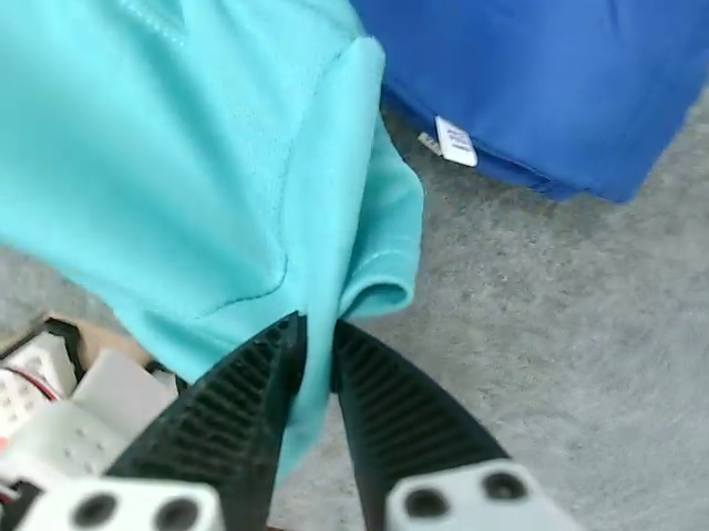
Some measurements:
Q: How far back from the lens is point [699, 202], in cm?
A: Around 25.5 cm
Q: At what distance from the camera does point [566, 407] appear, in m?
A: Around 0.294 m
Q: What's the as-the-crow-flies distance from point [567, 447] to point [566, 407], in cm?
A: Around 2.8 cm
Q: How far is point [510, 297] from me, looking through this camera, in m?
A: Around 0.263 m
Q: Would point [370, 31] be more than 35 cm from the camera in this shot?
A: No
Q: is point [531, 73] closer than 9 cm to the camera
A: No
